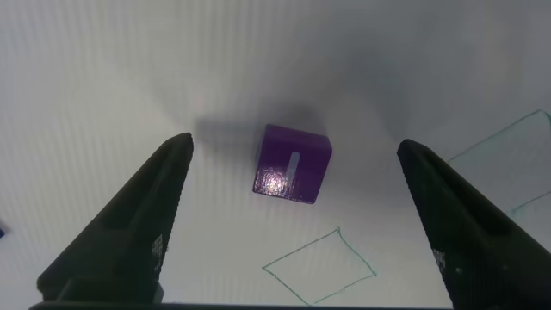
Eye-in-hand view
A gripper closing on the purple block at x=295, y=151 needs an opening of about three centimetres.
Straight-line distance, the green drawn square at x=324, y=267 to the purple block at x=295, y=151: nine centimetres.
Checking the purple block at x=295, y=151 against the green drawn square at x=324, y=267, the farther from the camera turns out to be the green drawn square.
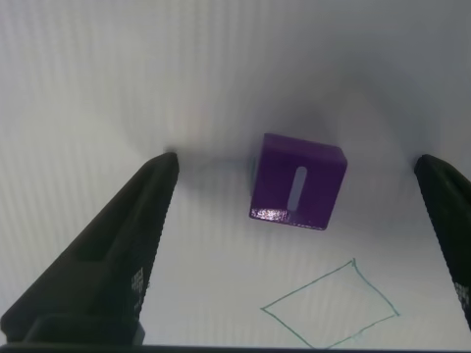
Straight-line distance, the green drawn square at x=337, y=307 to the purple block at x=302, y=167: nine centimetres.
Checking the green drawn square at x=337, y=307 against the purple block at x=302, y=167, the farther from the camera turns out to be the green drawn square.
